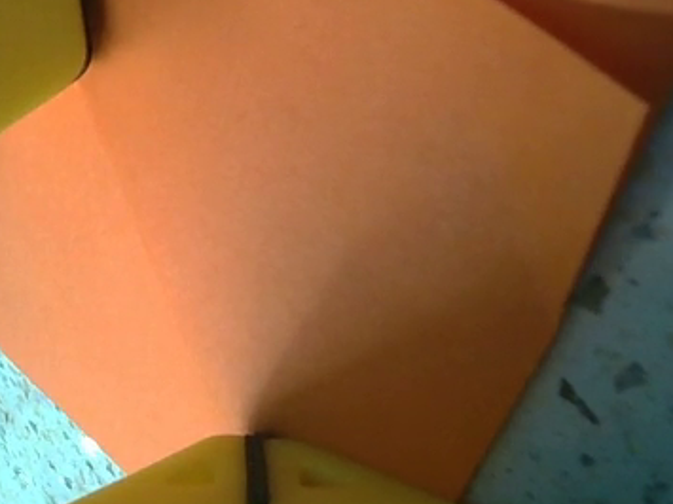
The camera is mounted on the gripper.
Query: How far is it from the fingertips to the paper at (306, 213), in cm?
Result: 3.8
